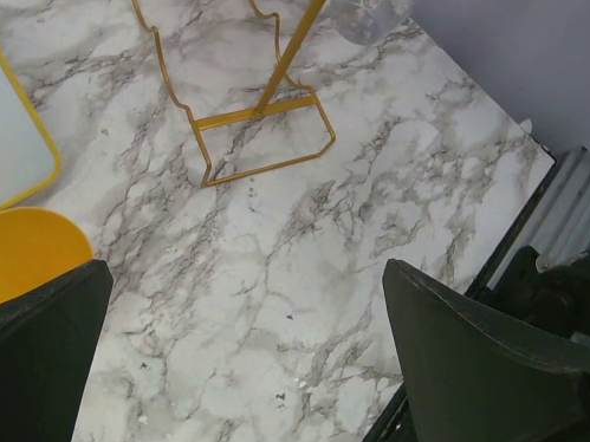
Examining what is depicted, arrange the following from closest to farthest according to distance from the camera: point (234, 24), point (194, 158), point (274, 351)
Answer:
1. point (274, 351)
2. point (194, 158)
3. point (234, 24)

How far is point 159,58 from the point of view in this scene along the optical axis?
52.7cm

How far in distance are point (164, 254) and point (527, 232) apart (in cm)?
46.7

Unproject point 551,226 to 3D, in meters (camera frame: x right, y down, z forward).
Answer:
(0.349, 0.007, 0.650)

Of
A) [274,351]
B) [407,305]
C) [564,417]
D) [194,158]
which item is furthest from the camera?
[194,158]

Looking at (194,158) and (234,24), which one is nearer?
(194,158)

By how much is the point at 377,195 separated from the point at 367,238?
5.8 centimetres

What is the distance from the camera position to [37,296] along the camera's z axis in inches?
4.21

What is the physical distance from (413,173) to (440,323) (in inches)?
20.37

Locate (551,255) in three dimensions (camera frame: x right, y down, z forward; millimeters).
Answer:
(340, 46, 634)

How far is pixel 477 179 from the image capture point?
0.635 meters

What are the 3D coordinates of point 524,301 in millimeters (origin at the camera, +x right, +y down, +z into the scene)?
(259, 92, 539)

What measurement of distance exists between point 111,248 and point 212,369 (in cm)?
15.4

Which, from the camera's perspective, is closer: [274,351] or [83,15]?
[274,351]

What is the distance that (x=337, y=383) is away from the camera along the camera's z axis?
48.7cm

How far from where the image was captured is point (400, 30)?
0.675m

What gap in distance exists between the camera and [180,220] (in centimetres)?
48.2

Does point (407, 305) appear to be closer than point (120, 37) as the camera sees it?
Yes

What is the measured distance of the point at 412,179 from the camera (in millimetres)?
599

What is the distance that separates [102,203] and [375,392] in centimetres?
34.7

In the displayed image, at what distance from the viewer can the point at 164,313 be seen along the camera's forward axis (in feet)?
1.474

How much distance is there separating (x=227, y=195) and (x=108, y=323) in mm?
180

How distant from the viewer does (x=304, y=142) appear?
561 mm
